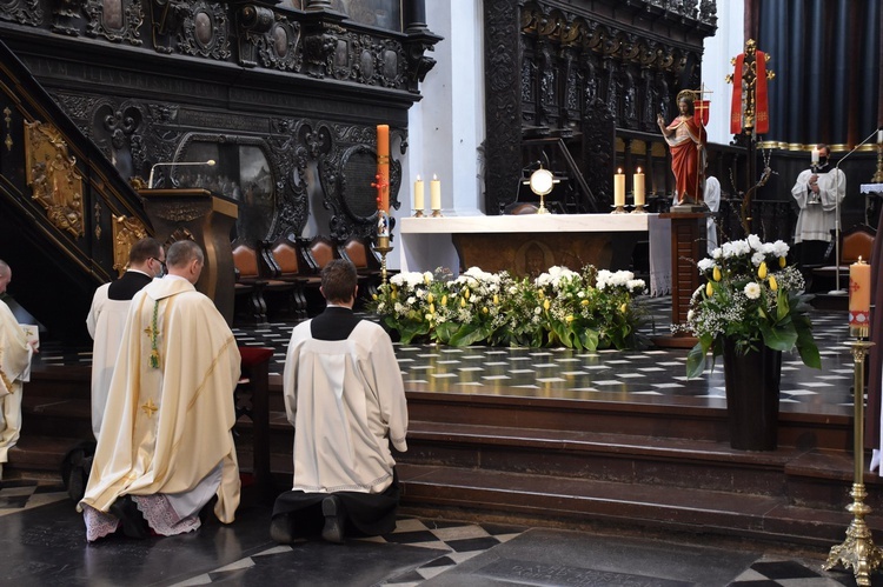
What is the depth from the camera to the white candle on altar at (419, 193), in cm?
1110.2
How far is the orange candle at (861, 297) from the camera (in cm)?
493.8
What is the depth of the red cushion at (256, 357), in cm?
664.8
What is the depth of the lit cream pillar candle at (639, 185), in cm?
1070.3
